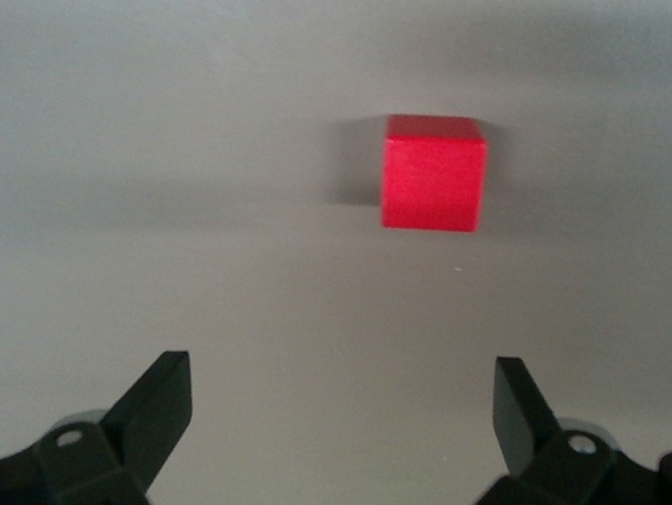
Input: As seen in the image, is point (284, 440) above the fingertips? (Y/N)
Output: N.
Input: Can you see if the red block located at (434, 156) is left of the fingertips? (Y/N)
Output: N
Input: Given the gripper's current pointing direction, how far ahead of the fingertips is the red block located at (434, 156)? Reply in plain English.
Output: Counting only the direction the gripper points, the red block located at (434, 156) is ahead of the jaw tips by 0.100 meters.
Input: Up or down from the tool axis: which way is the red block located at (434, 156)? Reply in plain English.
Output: To aim directly at the red block located at (434, 156), the end effector must shift, in its own frame, up.
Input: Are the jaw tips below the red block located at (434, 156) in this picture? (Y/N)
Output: Y.
